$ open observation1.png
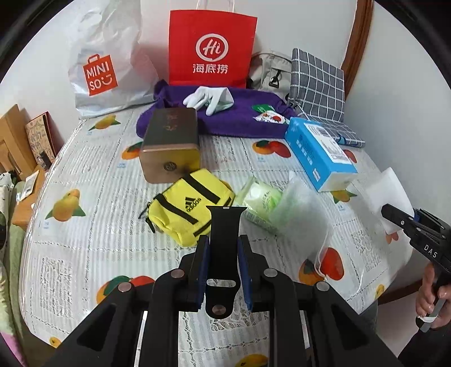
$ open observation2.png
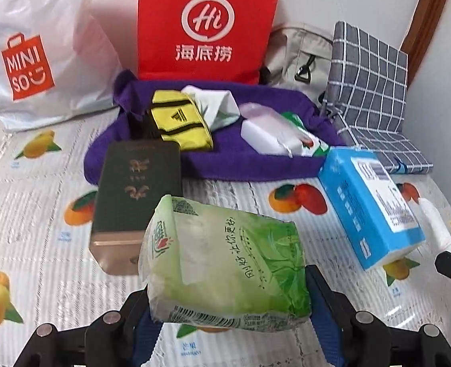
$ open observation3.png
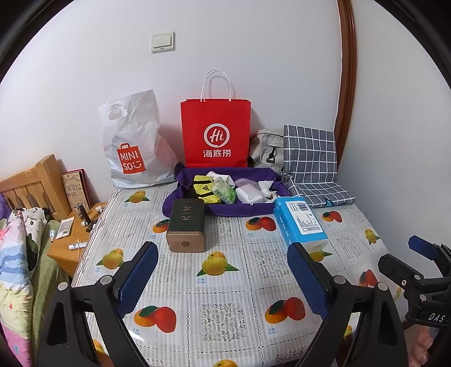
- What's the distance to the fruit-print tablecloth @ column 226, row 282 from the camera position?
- 12.5 inches
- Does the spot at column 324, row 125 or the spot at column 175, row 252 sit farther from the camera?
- the spot at column 324, row 125
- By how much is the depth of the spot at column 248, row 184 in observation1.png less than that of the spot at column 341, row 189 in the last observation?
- 12.9 inches
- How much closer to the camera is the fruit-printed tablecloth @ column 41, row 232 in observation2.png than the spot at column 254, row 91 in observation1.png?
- 9.0 inches
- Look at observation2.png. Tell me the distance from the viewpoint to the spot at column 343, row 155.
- 11.5 inches
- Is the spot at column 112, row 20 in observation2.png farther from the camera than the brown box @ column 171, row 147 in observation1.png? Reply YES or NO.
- YES
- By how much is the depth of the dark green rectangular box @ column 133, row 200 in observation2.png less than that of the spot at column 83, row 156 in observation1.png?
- 2.5 inches
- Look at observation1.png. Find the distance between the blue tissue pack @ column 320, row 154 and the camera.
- 9.9 inches
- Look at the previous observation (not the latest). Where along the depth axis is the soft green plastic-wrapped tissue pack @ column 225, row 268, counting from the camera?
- 3.5 inches
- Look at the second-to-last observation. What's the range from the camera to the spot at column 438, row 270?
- 5.2 inches
